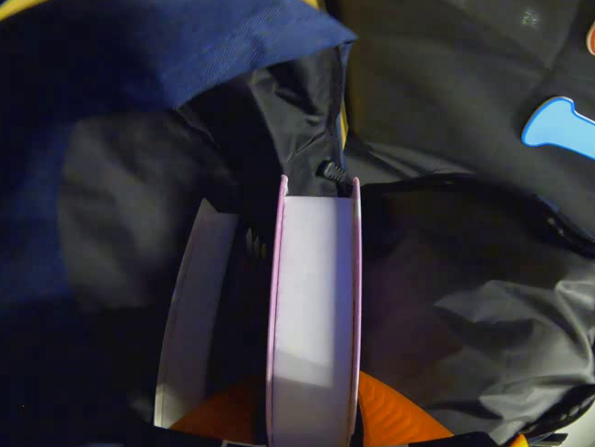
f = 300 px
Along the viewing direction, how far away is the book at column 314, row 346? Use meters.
0.088 m.
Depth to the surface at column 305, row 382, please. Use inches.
3.2 in.
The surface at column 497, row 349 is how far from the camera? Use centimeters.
11.9 cm.
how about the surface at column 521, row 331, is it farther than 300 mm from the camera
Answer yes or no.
No.
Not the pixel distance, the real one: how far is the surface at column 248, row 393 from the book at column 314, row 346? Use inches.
1.6 in.
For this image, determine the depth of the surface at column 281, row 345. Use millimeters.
90 mm.
